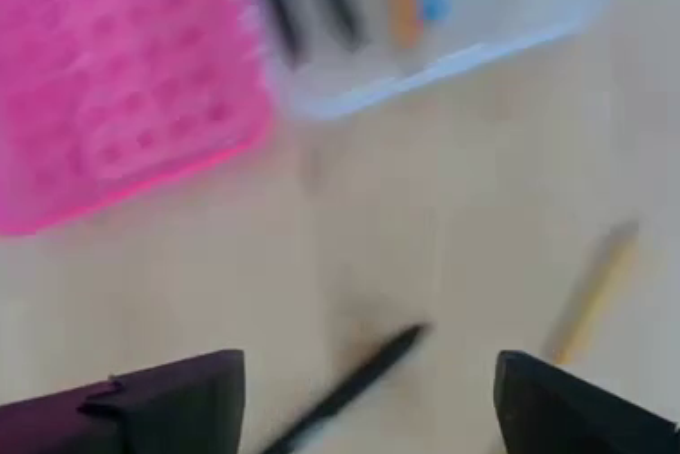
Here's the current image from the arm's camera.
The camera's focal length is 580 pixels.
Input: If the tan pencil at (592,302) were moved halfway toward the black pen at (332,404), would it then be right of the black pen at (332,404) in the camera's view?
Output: yes
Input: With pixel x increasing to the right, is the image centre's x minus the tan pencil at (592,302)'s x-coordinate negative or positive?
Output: negative
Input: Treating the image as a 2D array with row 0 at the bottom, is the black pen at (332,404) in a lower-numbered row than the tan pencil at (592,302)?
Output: yes
